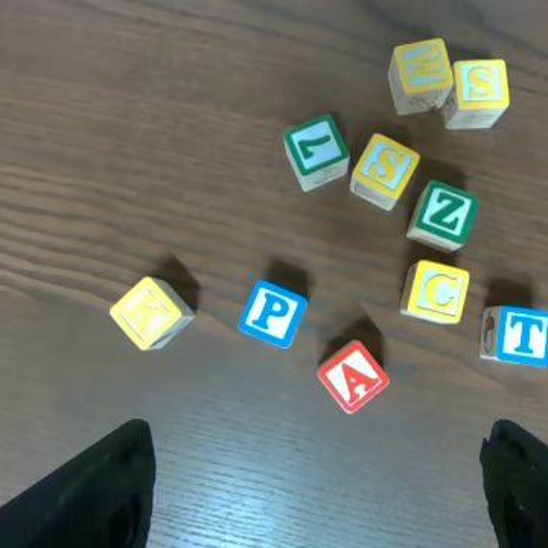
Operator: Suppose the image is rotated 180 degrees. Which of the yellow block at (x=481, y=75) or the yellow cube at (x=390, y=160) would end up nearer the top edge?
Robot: the yellow cube
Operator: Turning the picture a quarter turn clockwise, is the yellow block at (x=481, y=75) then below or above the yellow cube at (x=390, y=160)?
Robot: below
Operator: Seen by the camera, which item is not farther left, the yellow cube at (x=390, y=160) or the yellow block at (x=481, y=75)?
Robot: the yellow block
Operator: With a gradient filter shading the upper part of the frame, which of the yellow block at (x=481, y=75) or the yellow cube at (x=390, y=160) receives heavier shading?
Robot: the yellow block
